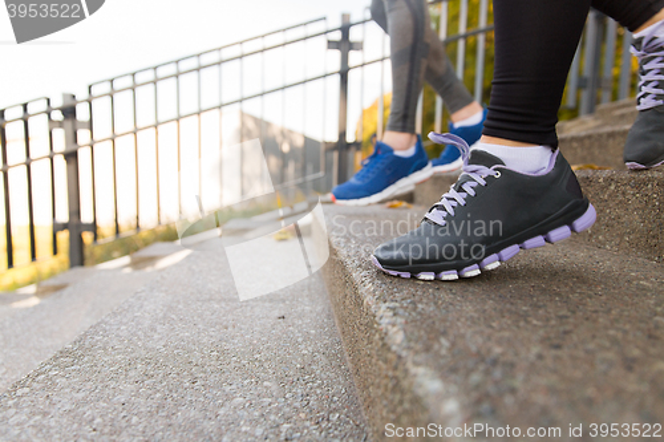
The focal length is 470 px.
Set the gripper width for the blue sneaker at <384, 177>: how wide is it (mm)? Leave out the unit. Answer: 109
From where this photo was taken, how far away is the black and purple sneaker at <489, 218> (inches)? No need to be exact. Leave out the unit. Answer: 20
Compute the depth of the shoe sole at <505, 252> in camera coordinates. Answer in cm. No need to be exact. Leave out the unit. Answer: 52
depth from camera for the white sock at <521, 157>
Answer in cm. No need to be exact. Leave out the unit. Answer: 54
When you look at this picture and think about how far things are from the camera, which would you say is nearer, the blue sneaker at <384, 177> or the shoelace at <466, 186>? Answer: shoelace
